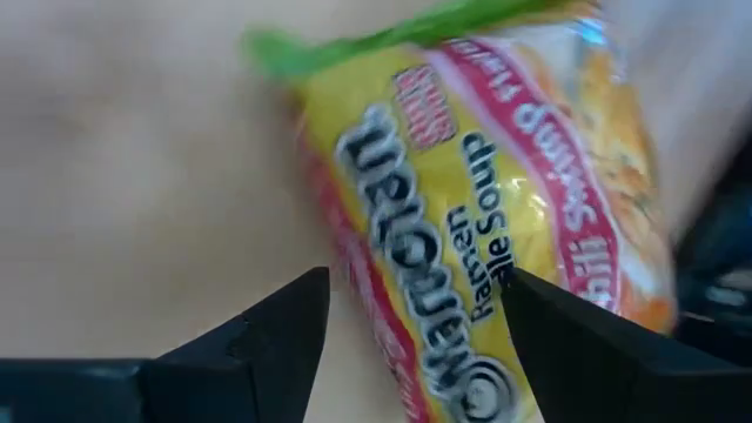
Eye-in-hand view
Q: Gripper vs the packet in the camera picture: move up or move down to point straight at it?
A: up
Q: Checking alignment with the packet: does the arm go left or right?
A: right
